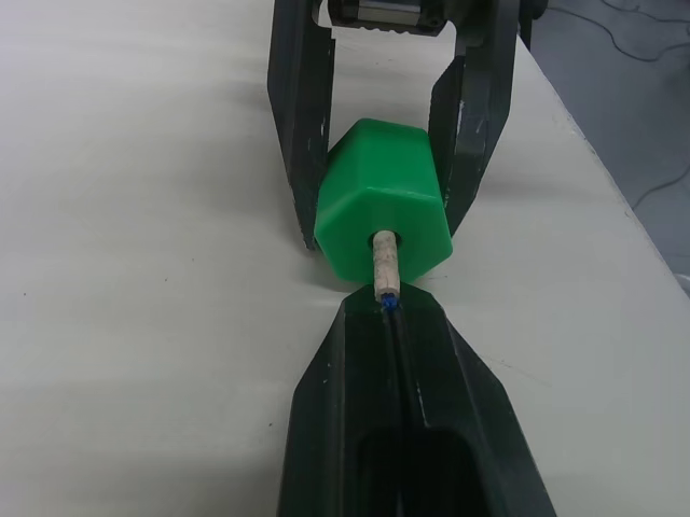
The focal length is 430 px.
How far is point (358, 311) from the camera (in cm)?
8.2
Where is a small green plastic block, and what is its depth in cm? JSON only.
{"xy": [380, 185], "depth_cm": 8.8}
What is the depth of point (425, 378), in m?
0.064
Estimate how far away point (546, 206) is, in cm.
13.9
